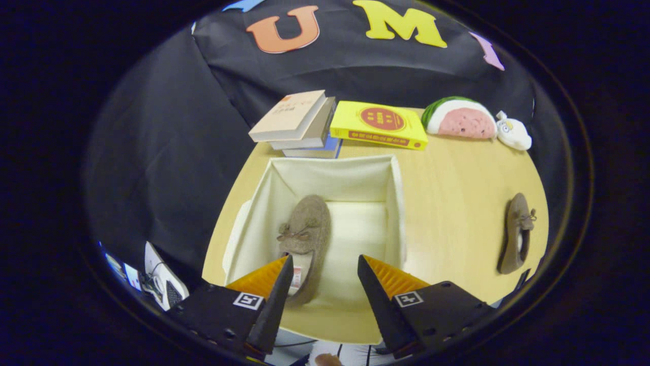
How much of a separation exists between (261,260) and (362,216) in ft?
0.69

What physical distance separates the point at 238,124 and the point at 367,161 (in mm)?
873

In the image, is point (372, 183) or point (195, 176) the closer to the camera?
point (372, 183)

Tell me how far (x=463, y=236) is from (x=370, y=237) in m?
0.21

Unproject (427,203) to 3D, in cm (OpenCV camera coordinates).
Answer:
(22.4, 5.0, 30.5)

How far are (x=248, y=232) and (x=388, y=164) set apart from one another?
0.716ft

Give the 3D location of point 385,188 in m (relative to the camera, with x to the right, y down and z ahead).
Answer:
(0.103, 0.010, 0.265)

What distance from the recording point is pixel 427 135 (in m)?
0.43

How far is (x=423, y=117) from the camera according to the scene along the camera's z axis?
1.369 ft

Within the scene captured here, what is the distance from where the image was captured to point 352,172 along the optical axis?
0.777 feet

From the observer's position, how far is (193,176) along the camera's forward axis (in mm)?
615

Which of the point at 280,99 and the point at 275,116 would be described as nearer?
the point at 275,116

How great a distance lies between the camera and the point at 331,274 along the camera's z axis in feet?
0.84

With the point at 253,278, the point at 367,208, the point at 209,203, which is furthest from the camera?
the point at 209,203

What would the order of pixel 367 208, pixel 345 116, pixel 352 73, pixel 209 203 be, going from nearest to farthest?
pixel 367 208 < pixel 345 116 < pixel 352 73 < pixel 209 203

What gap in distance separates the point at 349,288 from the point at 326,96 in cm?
80.4

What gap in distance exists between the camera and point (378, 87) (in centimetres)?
57.1

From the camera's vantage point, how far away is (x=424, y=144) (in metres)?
0.38

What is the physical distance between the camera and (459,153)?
14.30 inches

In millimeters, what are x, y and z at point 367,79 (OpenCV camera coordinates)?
(178, -513, 552)

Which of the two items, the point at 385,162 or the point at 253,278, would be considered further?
the point at 385,162

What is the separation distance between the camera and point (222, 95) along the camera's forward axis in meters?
0.62

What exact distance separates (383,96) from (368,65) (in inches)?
7.33
